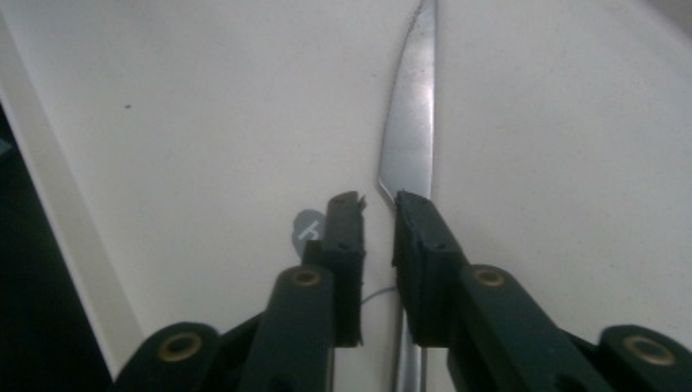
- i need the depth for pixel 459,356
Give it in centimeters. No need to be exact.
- approximately 7 cm
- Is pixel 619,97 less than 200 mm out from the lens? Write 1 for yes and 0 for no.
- 1
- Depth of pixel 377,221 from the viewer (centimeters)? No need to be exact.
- approximately 14 cm
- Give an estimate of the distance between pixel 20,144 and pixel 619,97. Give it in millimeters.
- approximately 262 mm
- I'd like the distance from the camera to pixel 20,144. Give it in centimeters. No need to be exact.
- approximately 16 cm
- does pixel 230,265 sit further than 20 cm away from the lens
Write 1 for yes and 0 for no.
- 0
